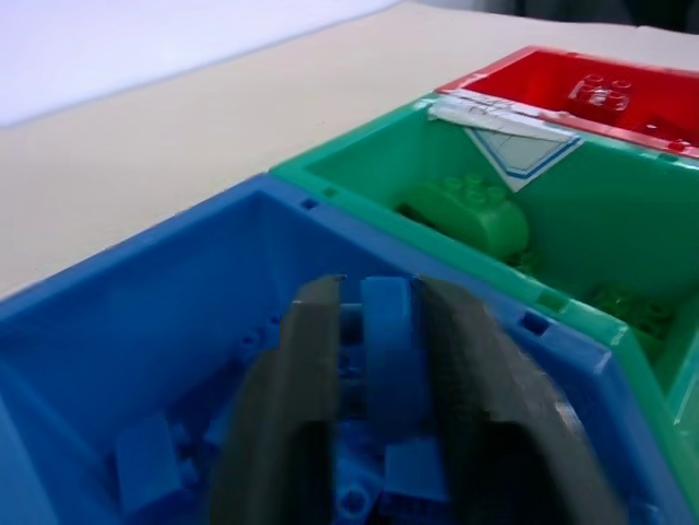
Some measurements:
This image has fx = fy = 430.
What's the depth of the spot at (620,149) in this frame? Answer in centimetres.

20.0 cm.

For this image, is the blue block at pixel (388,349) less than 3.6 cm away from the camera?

No.

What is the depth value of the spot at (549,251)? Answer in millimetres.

239 mm.

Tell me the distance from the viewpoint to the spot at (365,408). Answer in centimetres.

8.4 cm.

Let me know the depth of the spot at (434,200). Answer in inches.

9.7 in.

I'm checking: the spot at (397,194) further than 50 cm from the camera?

No.

